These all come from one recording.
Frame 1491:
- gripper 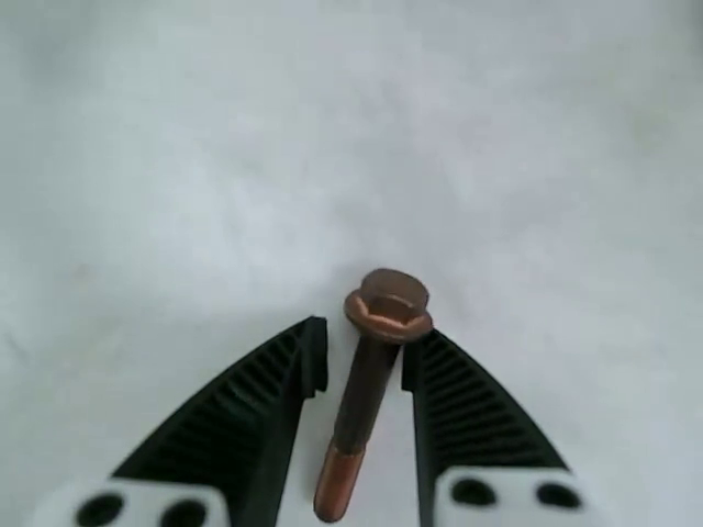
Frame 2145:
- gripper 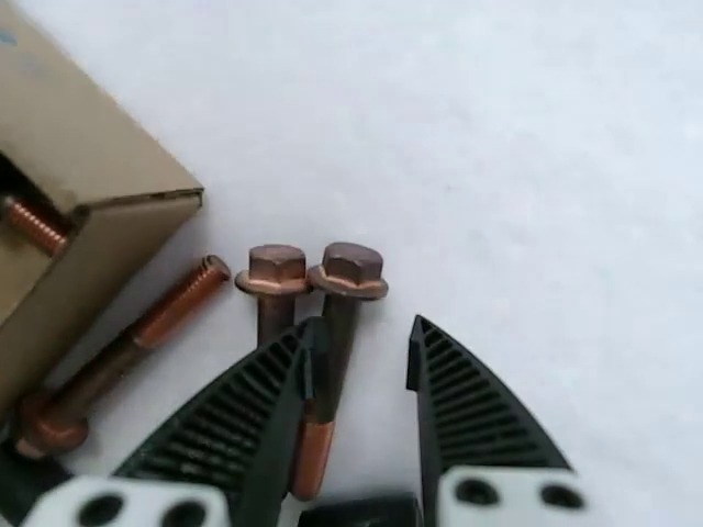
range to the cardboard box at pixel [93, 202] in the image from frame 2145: 90mm
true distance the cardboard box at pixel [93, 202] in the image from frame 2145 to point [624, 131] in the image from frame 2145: 129mm
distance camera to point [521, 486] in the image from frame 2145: 72mm
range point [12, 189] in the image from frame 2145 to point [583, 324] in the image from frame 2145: 162mm
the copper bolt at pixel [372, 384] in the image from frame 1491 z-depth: 121mm
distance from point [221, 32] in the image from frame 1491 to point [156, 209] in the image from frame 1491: 46mm
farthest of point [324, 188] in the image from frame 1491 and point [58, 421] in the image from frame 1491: point [58, 421] in the image from frame 1491
